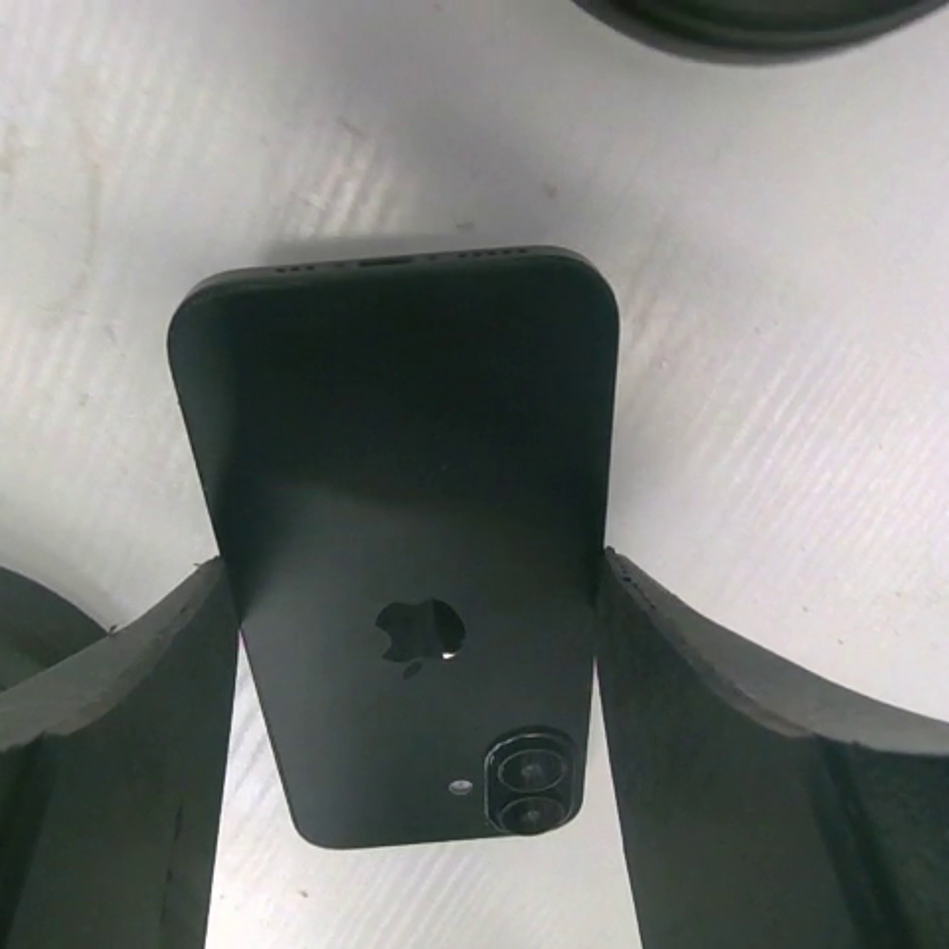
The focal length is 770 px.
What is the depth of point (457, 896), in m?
0.210
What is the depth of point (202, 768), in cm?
11.2
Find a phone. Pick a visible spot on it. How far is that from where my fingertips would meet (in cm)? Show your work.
Where the fingertips would meet: pixel (420, 576), depth: about 14.9 cm
Phone: pixel (400, 416), depth: about 12.9 cm
Ahead = object depth - fingertip depth = 12.9 - 14.9 = -2.0 cm
Right of the fingertips: about -0.3 cm
Down from the fingertips: about -2.9 cm
Total distance = sqrt(ahead^2 + right^2 + down^2) = sqrt((-2.0)^2 + (-0.3)^2 + (-2.9)^2) = 3.5 cm
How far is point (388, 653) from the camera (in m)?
0.156
